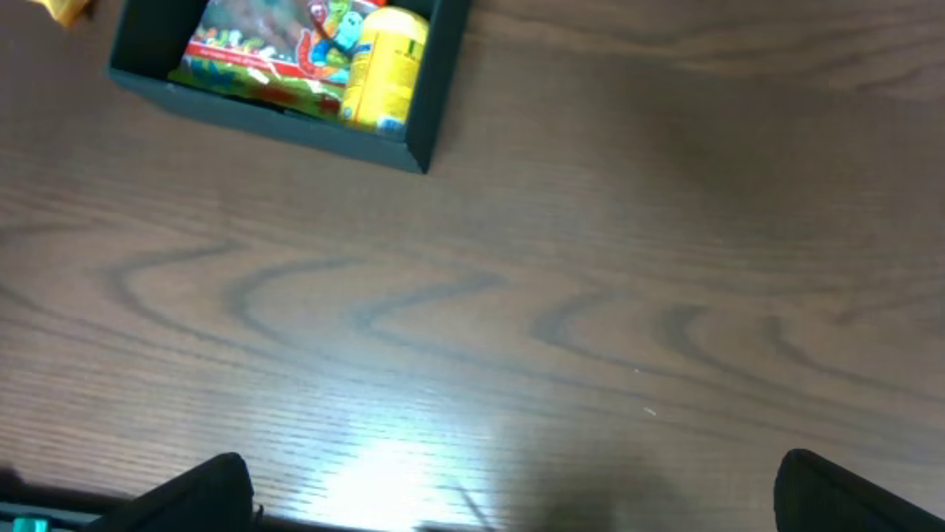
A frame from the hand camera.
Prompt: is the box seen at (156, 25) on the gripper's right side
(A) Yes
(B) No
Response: B

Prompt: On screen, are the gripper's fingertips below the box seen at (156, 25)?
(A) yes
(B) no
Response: A

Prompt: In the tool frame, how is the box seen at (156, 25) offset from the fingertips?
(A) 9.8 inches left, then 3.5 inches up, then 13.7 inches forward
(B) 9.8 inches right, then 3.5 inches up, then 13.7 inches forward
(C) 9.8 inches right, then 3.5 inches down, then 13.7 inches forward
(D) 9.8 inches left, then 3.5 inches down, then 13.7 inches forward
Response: A

